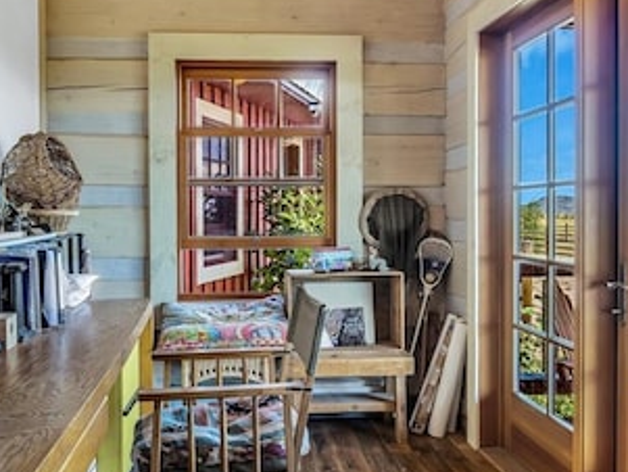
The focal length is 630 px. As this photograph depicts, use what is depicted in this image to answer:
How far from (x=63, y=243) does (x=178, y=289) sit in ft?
3.01

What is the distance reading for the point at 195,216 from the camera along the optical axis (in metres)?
3.58

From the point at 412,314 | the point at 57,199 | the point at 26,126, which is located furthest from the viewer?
the point at 412,314

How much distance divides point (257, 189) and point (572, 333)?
6.03 feet

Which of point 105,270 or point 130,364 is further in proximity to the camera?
point 105,270

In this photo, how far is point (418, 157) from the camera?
11.8ft

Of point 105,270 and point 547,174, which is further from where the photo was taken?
point 105,270

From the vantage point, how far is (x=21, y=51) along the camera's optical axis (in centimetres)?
300

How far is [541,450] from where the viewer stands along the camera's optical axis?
2.84m

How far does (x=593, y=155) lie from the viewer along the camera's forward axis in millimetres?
2233

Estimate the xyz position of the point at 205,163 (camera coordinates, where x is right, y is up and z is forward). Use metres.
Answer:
(-0.63, 0.41, 3.58)

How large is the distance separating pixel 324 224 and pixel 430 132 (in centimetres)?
79

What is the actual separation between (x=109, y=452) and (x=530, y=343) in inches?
74.4

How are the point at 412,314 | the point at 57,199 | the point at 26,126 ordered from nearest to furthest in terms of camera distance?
the point at 57,199
the point at 26,126
the point at 412,314

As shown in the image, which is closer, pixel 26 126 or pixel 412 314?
pixel 26 126

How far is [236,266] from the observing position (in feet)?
12.2

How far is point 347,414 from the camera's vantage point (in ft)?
11.2

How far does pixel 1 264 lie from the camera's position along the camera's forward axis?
80.9 inches

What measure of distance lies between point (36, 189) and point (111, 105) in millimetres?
1119

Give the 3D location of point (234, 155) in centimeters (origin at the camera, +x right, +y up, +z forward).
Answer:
(-46, 46, 359)

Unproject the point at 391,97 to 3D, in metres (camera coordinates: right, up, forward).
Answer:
(0.43, 0.79, 3.57)

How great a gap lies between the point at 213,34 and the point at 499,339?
2189 millimetres

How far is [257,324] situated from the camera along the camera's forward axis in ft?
10.2
